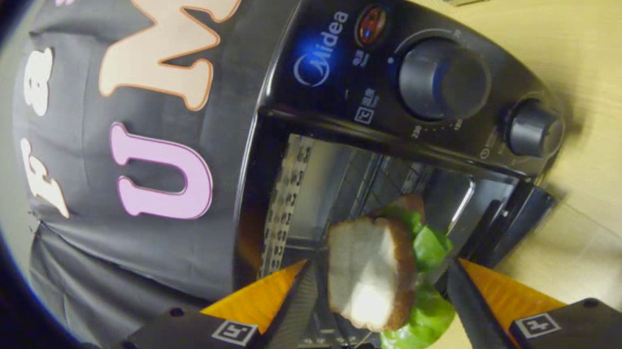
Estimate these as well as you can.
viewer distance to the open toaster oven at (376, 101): 0.091 meters
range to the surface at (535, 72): 0.152 meters
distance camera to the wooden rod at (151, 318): no wooden rod in this image
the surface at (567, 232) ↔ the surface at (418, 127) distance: 0.147 meters
